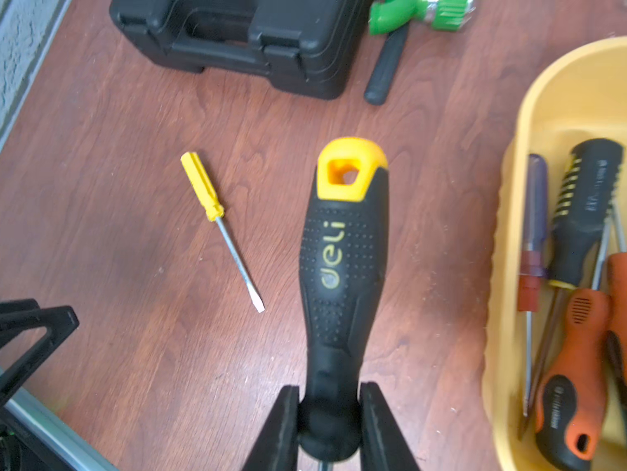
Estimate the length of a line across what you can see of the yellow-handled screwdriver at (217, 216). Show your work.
True span ≈ 16.1 cm
Edges: (186, 152), (262, 311)
Span in the image = √((262 − 186)² + (311 − 152)²) = 176 px
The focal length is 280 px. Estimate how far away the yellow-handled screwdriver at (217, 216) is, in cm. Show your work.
Depth = focal length × true span ÷ span in the image = 280 × 16.1 ÷ 176 = 25.6 cm
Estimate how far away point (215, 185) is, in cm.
27.6
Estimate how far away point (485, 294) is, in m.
0.207
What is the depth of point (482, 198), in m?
0.218
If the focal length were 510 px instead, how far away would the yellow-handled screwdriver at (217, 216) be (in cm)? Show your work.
Depth = focal length × true span ÷ span in the image = 510 × 16.1 ÷ 176 = 46.7 cm
